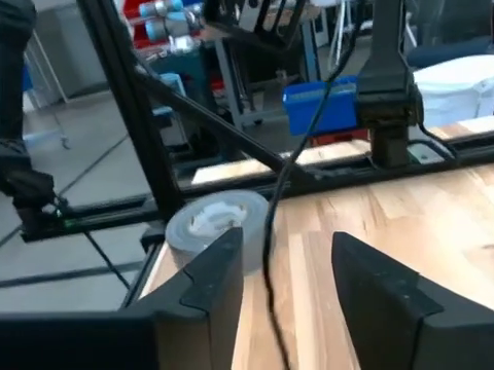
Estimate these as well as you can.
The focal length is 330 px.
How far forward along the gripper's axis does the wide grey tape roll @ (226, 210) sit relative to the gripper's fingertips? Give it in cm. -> 32.1cm
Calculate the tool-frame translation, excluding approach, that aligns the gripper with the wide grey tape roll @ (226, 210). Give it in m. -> Left 0.055m, then down 0.134m
